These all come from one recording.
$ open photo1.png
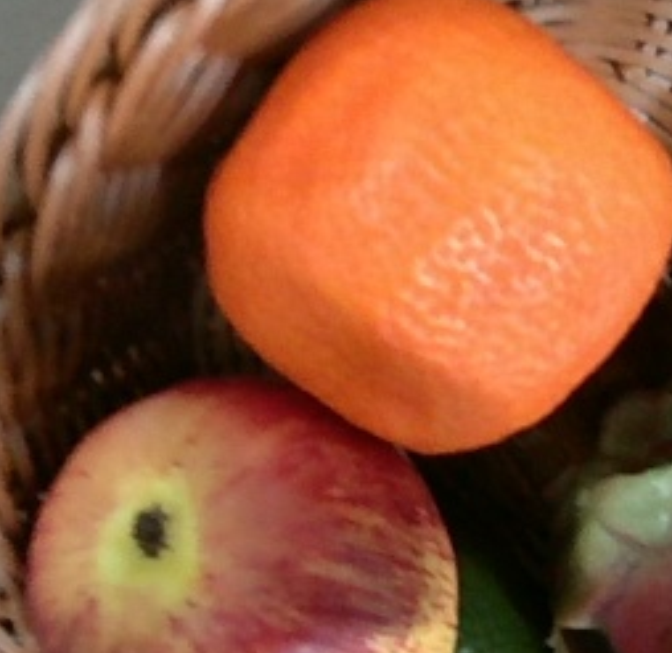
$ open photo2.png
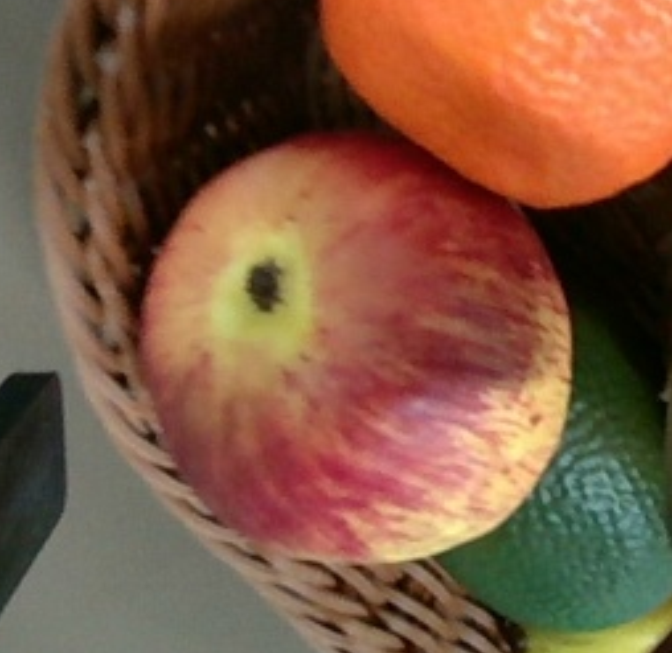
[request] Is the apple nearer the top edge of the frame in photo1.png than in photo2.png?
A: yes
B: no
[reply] B
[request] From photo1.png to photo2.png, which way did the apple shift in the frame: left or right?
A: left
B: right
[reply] B
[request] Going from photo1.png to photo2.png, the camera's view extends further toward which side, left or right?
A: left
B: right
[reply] A
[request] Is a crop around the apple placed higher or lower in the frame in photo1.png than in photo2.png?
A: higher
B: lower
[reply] B
